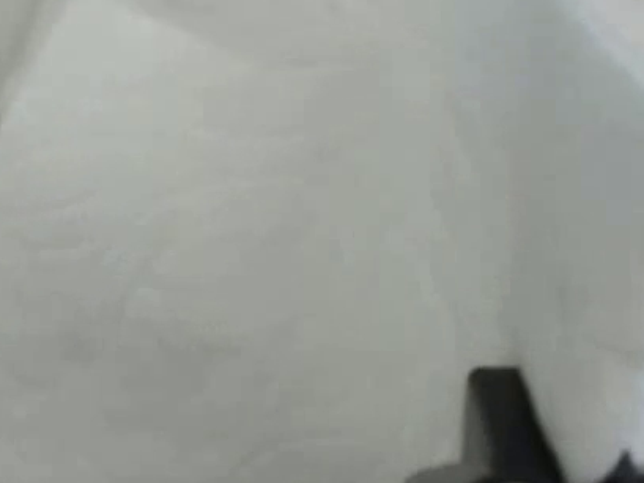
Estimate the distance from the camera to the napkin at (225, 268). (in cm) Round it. 19
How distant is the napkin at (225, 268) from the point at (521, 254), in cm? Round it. 5
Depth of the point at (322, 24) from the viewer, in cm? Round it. 18
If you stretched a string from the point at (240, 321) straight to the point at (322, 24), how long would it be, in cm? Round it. 5
